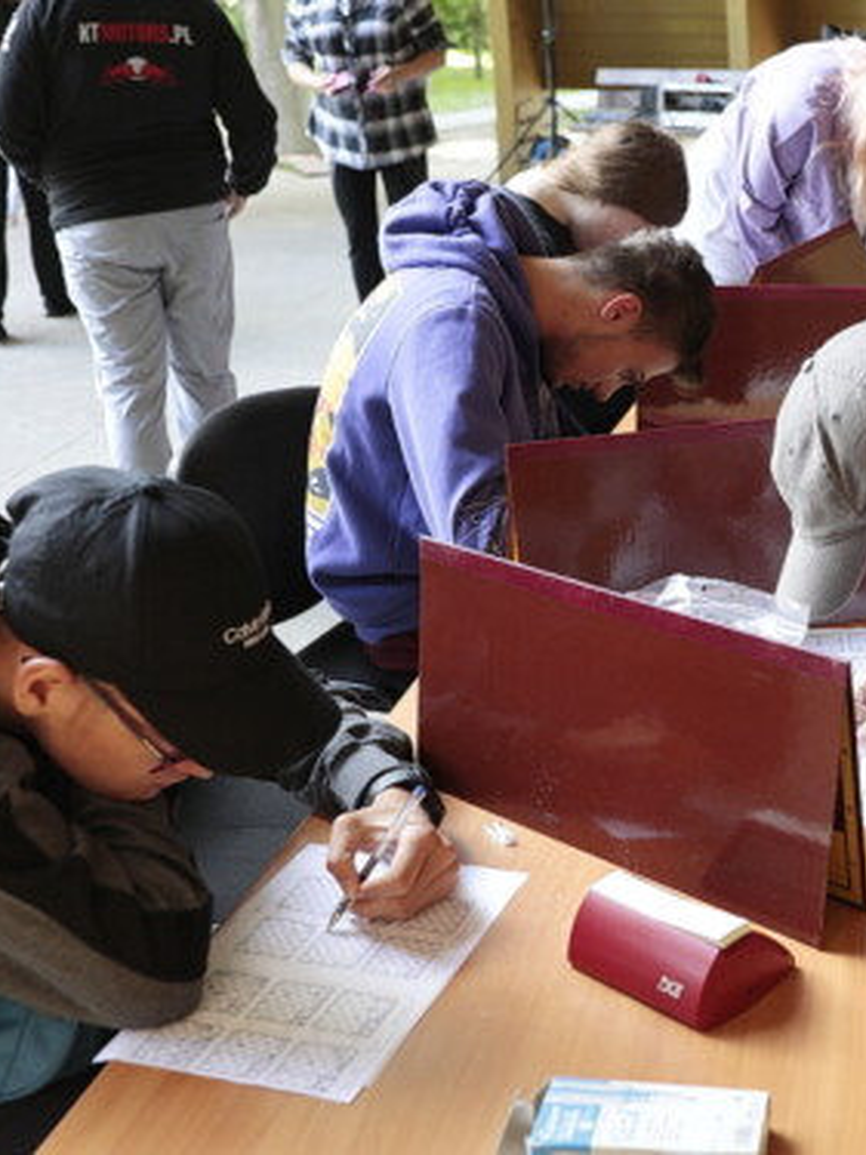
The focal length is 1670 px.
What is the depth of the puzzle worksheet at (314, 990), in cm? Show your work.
Endpoints: (102, 1059), (524, 876)
Real size ≈ 40.6 cm
Size in the image = √((524 − 102)² + (1059 − 876)²) = 460 px
Depth = focal length × real size ÷ size in the image = 1670 × 40.6 ÷ 460 = 147.4 cm
